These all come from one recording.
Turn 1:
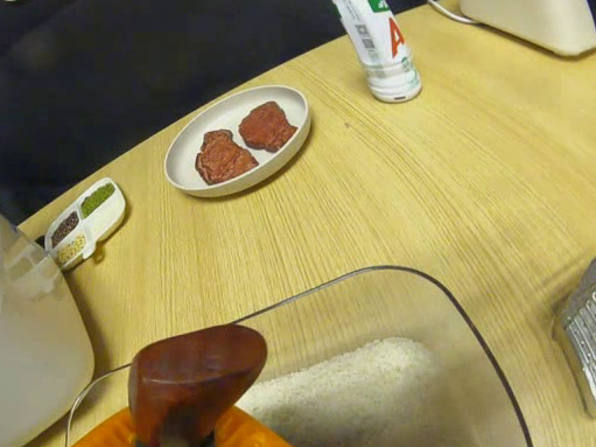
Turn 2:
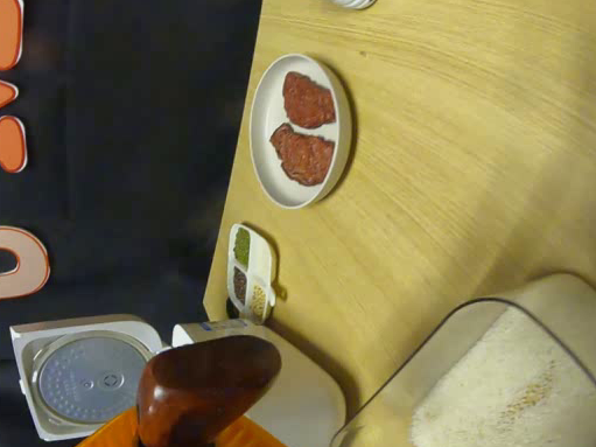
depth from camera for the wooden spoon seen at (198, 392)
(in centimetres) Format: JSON {"answer_cm": 7.7}
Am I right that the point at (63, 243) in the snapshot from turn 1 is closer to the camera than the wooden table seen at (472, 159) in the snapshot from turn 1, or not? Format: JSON {"answer": false}
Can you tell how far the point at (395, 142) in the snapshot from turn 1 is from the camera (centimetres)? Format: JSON {"answer_cm": 37.7}
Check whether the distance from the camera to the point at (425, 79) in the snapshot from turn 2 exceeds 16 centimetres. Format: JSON {"answer": true}
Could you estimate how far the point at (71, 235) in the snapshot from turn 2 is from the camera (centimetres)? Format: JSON {"answer_cm": 67.0}
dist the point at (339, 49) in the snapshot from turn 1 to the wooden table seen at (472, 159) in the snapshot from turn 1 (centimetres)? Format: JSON {"answer_cm": 36.8}
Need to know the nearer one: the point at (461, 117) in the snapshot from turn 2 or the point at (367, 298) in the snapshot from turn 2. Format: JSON {"answer": "point at (461, 117) in the snapshot from turn 2"}
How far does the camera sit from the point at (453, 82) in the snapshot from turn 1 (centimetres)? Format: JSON {"answer_cm": 40.4}
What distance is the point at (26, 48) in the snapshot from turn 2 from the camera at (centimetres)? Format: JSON {"answer_cm": 41.3}
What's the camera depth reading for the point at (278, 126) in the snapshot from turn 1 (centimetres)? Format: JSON {"answer_cm": 44.9}
